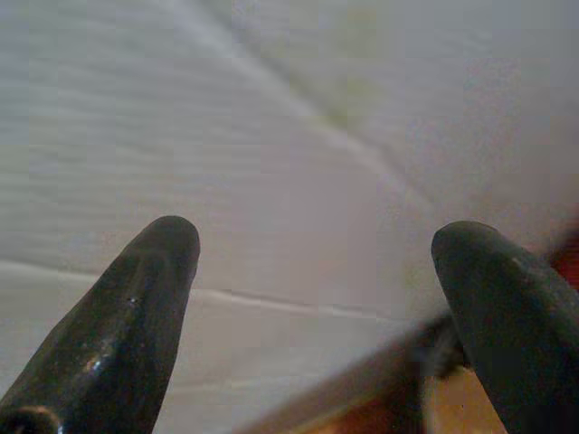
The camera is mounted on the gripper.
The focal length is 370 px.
[INFO] range to pixel (272, 219): 18 cm
[INFO] pixel (126, 389)/pixel (374, 65) farther from lens: Pixel (374, 65)
[INFO] pixel (419, 76) or pixel (139, 287) nearer camera: Pixel (139, 287)
[INFO] viewer distance to pixel (42, 259): 14 cm
[INFO] depth reading for pixel (319, 88): 13 cm
[INFO] range pixel (42, 259) to pixel (272, 219): 9 cm
[INFO] Euclidean pixel (419, 76)–pixel (126, 389): 15 cm
